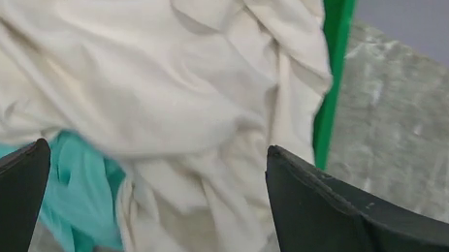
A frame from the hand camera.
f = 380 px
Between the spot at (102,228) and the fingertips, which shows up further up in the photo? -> the fingertips
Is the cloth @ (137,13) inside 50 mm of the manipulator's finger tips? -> no
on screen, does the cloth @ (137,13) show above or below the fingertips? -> above
